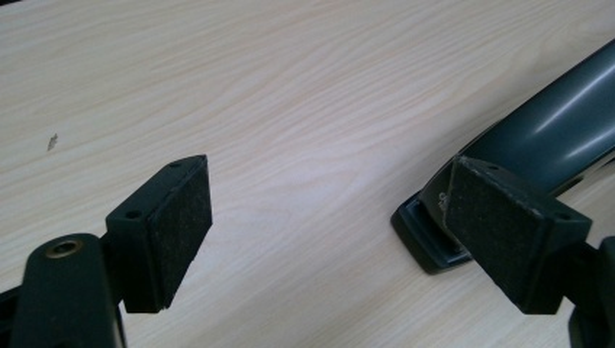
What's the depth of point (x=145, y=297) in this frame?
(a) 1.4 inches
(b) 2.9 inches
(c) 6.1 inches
(b) 2.9 inches
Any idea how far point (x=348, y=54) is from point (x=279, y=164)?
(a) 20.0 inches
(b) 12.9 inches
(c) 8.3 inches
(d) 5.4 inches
(d) 5.4 inches
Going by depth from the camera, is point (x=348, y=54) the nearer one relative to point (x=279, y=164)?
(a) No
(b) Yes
(a) No
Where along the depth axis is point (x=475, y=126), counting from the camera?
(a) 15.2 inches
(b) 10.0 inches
(b) 10.0 inches
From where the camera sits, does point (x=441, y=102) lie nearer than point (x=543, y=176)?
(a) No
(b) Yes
(a) No
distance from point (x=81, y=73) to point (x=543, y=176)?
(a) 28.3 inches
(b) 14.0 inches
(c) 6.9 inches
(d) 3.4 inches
(b) 14.0 inches
